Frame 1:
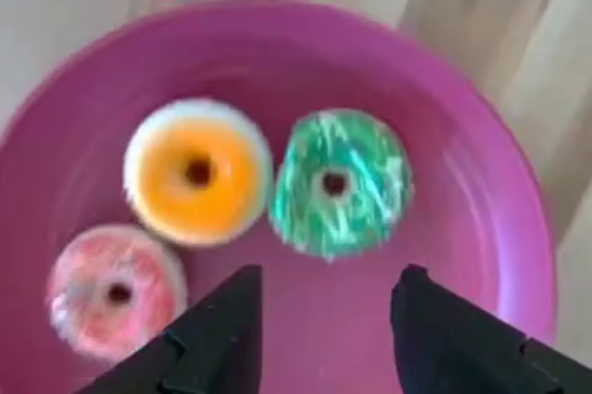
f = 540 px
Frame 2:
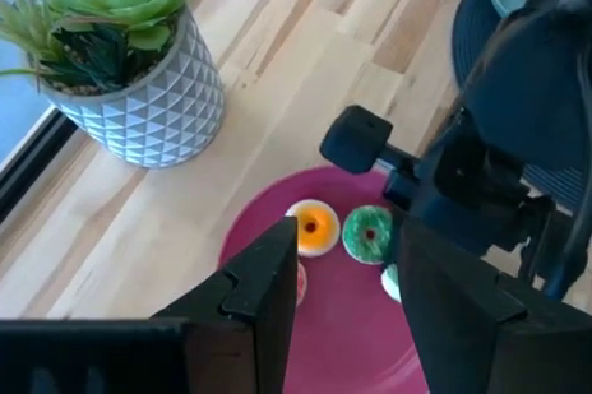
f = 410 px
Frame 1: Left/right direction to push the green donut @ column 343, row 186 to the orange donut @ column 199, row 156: left.
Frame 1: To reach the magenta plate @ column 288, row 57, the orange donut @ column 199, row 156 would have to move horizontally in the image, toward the right.
